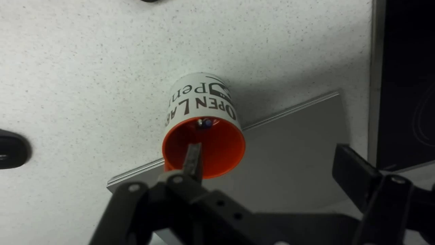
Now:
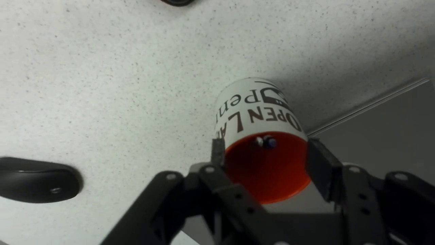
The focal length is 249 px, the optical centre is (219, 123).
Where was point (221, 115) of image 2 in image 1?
[173, 100]
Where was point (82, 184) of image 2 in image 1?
[30, 154]
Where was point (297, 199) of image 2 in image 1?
[233, 184]
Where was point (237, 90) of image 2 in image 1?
[190, 81]
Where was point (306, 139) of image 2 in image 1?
[238, 127]
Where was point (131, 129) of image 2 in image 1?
[88, 105]
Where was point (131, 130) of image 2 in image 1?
[88, 106]
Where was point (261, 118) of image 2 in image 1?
[205, 105]
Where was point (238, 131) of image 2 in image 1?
[185, 114]
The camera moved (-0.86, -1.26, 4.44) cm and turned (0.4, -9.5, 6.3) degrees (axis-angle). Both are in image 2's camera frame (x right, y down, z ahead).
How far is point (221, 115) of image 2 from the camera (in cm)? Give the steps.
Match in image 1: (173, 100)
Lens distortion: small
Corrected for the turn = (173, 100) rotated by (-0.4, 9.5, -6.3) degrees = (213, 105)
Parallax in y = 105 - 115 = -10 px
Pixels from centre = 105 - 123 = -18 px
Depth = (focal length * move down - pixels from centre * move ahead) / parallax = (249 * (-1.26) - (-18) * 4.44) / (-10) = (-313.74 - (-79.92)) / (-10) = -233.82 / (-10) = 23.4 cm
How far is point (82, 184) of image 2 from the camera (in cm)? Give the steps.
Match in image 1: (30, 154)
Lens distortion: small
Corrected for the turn = (30, 154) rotated by (-0.4, 9.5, -6.3) degrees = (92, 169)
Parallax in y = 169 - 184 = -15 px
Pixels from centre = 169 - 123 = 46 px
Depth = (focal length * move down - pixels from centre * move ahead) / parallax = (249 * (-1.26) - 46 * 4.44) / (-15) = (-313.74 - 204.24) / (-15) = -517.98 / (-15) = 34.5 cm
